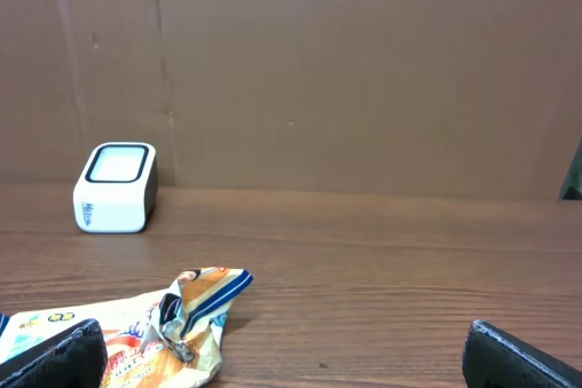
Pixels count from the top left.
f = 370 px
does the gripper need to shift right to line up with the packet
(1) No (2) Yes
(1)

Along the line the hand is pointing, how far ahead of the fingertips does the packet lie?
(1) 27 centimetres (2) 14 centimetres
(2)

